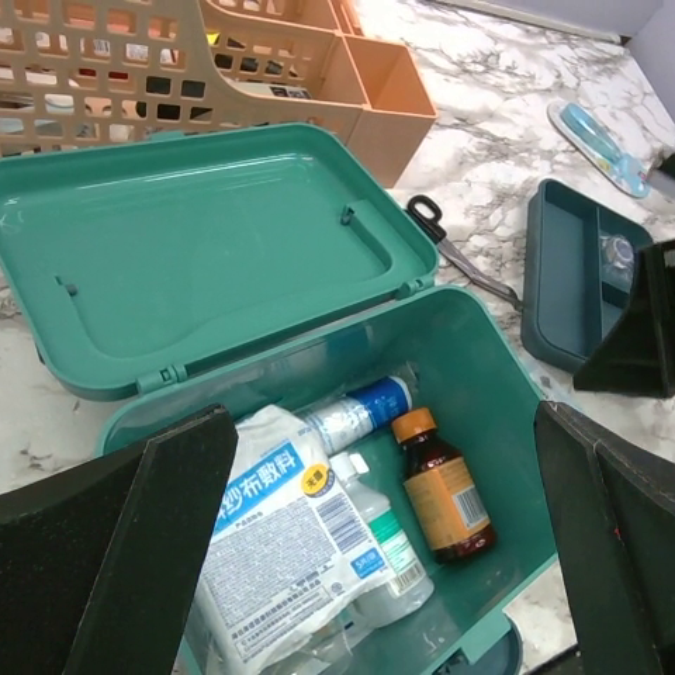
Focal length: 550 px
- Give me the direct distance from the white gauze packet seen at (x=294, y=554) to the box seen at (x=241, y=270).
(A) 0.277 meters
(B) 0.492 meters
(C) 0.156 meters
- C
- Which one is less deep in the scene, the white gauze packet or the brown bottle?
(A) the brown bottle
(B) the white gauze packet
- B
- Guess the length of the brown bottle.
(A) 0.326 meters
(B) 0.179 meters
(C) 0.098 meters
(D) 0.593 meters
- C
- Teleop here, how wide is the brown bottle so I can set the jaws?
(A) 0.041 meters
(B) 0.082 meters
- A
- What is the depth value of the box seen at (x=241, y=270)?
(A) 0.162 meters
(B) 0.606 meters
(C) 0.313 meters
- C
